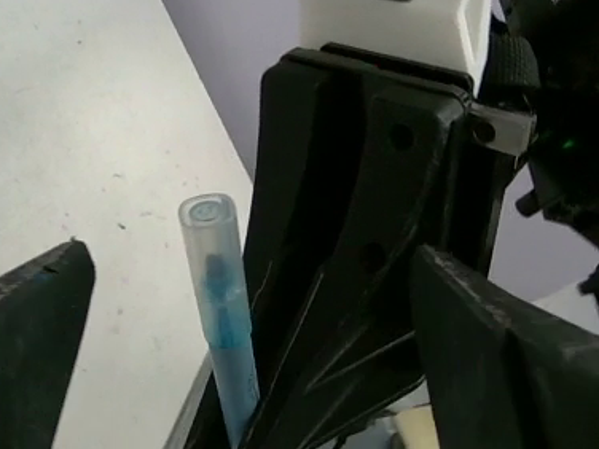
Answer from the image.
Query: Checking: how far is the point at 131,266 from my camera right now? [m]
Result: around 0.521 metres
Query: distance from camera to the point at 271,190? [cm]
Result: around 18.6 centimetres
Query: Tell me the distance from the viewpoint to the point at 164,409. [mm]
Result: around 516 millimetres
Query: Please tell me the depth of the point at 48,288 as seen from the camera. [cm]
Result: around 12.4 centimetres
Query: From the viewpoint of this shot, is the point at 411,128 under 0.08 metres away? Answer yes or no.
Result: no
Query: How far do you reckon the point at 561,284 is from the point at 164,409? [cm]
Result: around 55.6 centimetres
